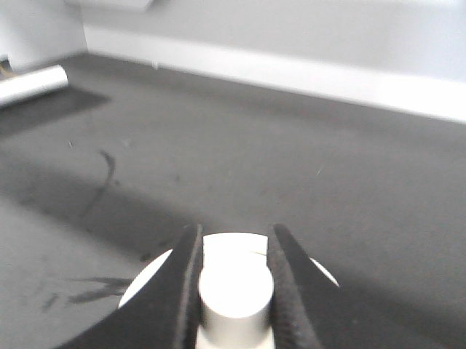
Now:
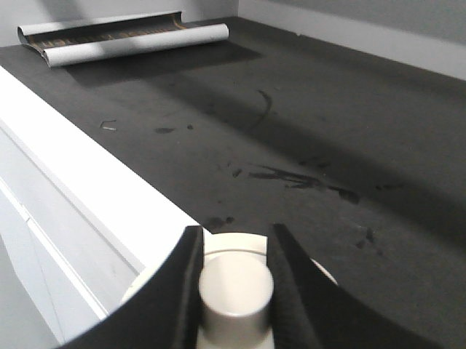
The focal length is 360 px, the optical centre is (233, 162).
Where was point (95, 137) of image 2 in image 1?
out of view
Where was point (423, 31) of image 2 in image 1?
[275, 52]
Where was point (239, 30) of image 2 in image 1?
[87, 69]
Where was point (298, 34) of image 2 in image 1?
[155, 67]
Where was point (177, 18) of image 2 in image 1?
[4, 66]
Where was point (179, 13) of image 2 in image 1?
[6, 60]
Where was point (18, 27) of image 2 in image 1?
out of view
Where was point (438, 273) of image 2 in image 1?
out of view
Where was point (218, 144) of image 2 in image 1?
[30, 255]
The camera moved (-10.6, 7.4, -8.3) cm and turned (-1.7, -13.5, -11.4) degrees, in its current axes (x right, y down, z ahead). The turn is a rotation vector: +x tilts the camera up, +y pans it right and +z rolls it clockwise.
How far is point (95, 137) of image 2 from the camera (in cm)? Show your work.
Same point in image 1: out of view, so can't triangulate
Depth ≈ 47.9 cm
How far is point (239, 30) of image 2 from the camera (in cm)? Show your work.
Same point in image 1: (87, 69)
Lens distortion: small
Corrected for the turn = (87, 69) rotated by (1.7, 13.5, 11.4) degrees = (198, 46)
Parallax in x = 198 − 239 = -41 px
Pixels from centre = 198 − 233 = -35 px
Depth = (focal length × move right − pixels from centre × move ahead) ÷ parallax = (360 × (-10.6) − (-35) × (-8.3)) ÷ (-41) = (-3816 − 290.5) ÷ (-41) = -4106.5 ÷ (-41) = 100.2 cm
